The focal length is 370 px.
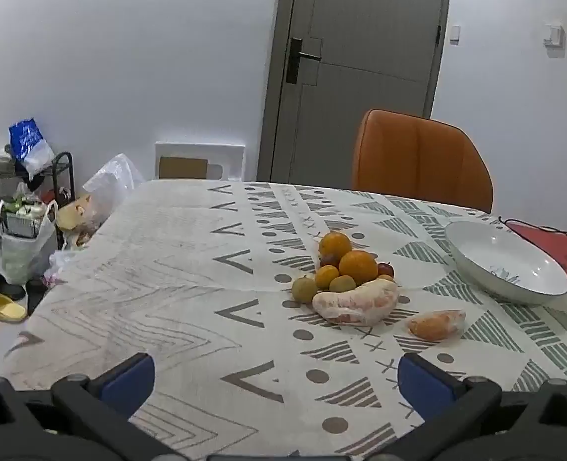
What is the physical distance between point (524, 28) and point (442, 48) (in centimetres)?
65.7

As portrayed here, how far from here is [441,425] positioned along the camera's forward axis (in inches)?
2.58

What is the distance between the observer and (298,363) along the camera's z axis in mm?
277

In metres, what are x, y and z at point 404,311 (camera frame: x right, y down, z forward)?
(0.126, 0.082, 0.363)

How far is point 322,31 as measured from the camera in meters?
1.642

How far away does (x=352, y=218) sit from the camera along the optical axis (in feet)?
1.810

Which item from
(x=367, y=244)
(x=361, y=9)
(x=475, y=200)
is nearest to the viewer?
(x=367, y=244)

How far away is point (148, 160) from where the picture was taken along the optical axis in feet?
5.905

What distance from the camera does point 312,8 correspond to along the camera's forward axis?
158.9 cm

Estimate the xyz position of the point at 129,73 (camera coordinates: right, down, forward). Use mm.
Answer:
(-753, -794, 1607)

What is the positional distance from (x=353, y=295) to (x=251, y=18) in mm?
1665

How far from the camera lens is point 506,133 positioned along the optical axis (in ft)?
4.164

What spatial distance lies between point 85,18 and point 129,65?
374mm

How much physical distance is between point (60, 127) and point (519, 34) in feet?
7.157

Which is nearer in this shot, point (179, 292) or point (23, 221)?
point (179, 292)

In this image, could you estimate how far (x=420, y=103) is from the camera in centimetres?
184.3

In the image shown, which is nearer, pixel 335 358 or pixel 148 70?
pixel 335 358

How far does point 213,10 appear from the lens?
1540 mm

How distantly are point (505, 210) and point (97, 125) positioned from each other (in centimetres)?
192.0

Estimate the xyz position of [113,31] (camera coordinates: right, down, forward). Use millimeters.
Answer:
(-822, -1004, 1500)

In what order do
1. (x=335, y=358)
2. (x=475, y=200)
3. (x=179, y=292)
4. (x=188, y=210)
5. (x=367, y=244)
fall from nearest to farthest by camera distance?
(x=335, y=358) → (x=179, y=292) → (x=367, y=244) → (x=188, y=210) → (x=475, y=200)

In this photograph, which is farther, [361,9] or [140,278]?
[361,9]

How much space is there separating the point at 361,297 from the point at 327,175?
5.448 feet
